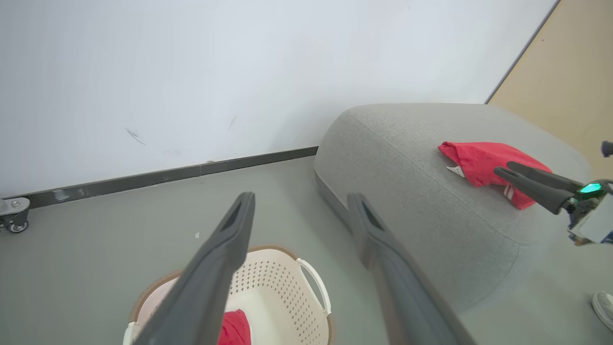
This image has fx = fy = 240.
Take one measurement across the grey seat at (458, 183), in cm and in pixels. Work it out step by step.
Real span ≈ 48.0 cm
Edges: (361, 106), (542, 251)
Apparent span = sqrt((542 - 361)^2 + (251 - 106)^2) = 232 px
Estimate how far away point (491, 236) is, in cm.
40.1
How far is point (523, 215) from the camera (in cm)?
41.3
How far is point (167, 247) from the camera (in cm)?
56.9
